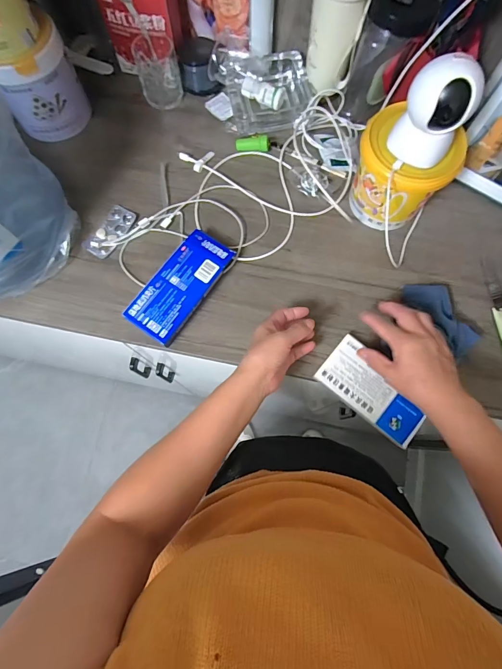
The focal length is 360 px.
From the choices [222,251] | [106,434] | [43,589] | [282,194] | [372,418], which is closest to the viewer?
[43,589]

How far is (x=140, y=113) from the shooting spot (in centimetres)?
65.1

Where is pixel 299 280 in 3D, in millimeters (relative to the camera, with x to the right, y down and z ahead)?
(76, -84, 556)

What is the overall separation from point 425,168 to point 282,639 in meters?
0.508

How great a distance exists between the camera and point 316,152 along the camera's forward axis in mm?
616

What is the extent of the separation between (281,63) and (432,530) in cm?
138.0

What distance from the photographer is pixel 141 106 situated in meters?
0.654

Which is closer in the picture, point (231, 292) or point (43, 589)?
point (43, 589)

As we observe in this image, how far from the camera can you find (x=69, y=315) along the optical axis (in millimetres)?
535

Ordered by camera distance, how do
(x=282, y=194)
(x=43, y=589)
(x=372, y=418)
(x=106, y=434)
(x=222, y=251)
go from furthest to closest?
(x=106, y=434), (x=282, y=194), (x=222, y=251), (x=372, y=418), (x=43, y=589)

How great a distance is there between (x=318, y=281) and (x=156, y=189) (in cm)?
31.0

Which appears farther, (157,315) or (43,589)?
(157,315)

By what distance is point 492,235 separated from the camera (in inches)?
22.78

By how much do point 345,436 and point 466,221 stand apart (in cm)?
96.9

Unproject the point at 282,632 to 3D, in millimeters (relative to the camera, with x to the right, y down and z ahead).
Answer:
(17, 163, 195)

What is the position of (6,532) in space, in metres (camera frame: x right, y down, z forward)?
(-0.873, 0.705, 1.271)

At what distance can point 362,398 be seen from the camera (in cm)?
48.9

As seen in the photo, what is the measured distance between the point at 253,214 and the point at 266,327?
22.9 centimetres

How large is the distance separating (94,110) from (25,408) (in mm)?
1229

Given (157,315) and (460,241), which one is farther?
(460,241)

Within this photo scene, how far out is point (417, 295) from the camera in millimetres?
535

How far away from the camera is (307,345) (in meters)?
0.491

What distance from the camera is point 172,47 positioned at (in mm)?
594
